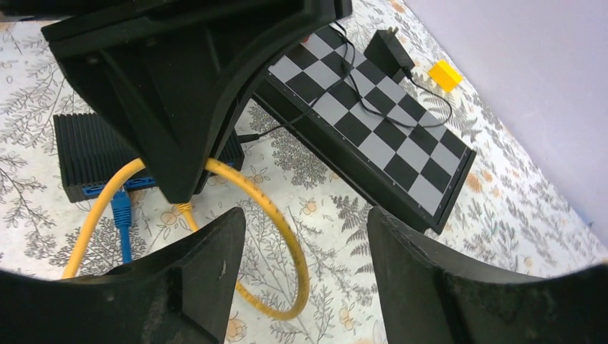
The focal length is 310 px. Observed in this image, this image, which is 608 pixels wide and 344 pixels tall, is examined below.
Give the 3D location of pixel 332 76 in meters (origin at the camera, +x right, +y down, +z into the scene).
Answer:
(0.030, -0.119, 0.372)

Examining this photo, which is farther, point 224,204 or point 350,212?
point 350,212

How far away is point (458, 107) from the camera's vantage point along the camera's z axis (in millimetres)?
518

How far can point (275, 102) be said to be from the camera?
1.135 feet

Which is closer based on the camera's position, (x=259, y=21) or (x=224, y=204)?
(x=259, y=21)

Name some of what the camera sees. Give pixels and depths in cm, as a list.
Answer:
- black switch (90, 154): 23.7 cm
- chequered board (373, 136): 34.9 cm

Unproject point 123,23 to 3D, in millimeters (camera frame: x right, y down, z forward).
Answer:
(-56, -46, 93)

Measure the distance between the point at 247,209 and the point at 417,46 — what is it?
0.46 m

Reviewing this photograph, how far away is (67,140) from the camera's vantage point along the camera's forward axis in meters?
0.23

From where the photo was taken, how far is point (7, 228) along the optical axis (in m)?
0.22

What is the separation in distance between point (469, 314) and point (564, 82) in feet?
1.88

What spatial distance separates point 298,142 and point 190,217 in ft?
0.48

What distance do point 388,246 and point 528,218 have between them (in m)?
0.44

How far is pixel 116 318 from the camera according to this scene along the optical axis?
0.05m

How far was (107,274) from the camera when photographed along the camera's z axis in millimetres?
72

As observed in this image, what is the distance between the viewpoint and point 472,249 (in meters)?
0.38

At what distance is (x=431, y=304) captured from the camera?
2.89 inches
